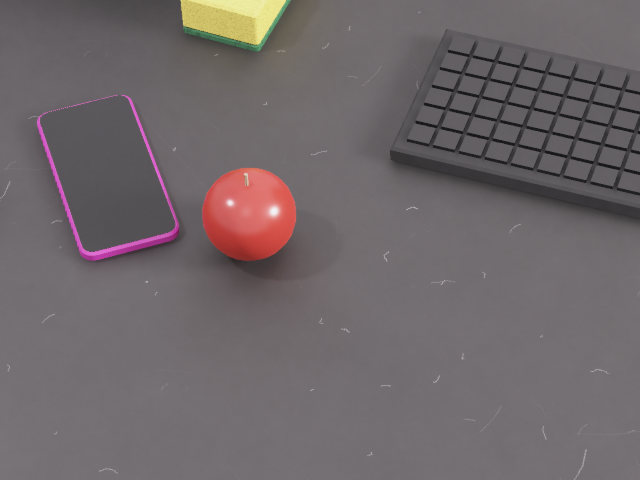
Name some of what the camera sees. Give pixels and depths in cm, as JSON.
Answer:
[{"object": "phone", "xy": [107, 177], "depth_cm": 162.8}]

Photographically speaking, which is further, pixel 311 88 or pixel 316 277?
pixel 311 88

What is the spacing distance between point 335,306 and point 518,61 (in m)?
0.25

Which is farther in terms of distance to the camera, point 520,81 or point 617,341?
point 520,81

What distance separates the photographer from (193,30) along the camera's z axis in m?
1.73

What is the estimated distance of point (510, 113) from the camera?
1.64 metres

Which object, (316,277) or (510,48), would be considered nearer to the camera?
(316,277)

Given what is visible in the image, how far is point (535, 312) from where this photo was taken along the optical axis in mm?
1544

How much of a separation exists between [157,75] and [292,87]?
101 mm

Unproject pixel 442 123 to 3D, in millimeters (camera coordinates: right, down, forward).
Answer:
(87, -82, 1640)

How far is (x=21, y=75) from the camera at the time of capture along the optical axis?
171.2cm

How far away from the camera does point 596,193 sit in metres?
1.59

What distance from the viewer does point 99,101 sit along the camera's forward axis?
5.508 ft

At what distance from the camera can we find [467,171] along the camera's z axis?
5.315 feet

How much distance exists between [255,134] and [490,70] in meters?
0.18

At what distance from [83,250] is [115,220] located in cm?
3.3

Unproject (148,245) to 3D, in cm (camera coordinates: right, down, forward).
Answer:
(-11.8, 0.4, 159.2)

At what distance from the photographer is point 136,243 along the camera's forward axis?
1588 millimetres
